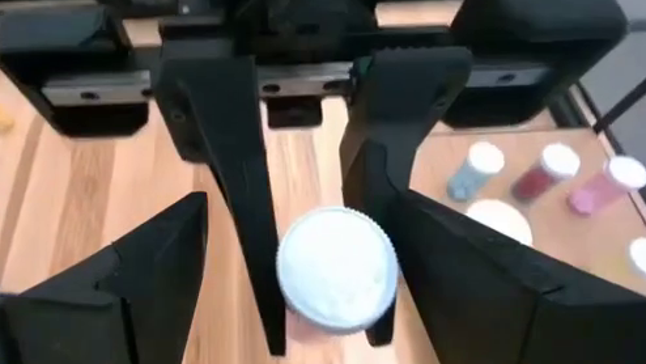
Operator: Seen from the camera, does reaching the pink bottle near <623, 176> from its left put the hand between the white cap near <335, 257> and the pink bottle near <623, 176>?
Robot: yes
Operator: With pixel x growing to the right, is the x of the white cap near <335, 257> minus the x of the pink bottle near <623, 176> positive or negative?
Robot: negative
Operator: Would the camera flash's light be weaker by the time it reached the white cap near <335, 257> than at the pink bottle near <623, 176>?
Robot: no
